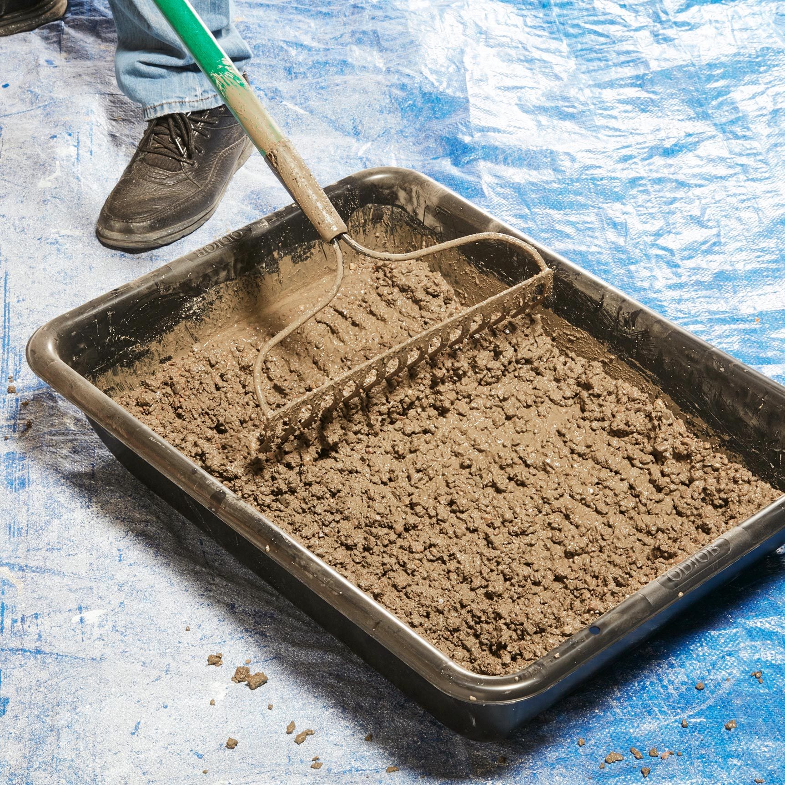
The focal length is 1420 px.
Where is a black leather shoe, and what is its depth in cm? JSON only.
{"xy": [174, 180], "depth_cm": 186.0}
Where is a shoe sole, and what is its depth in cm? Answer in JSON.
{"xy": [174, 234], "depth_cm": 185.1}
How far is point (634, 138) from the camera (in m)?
1.942
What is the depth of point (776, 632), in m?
1.441
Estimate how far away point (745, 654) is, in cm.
142.8
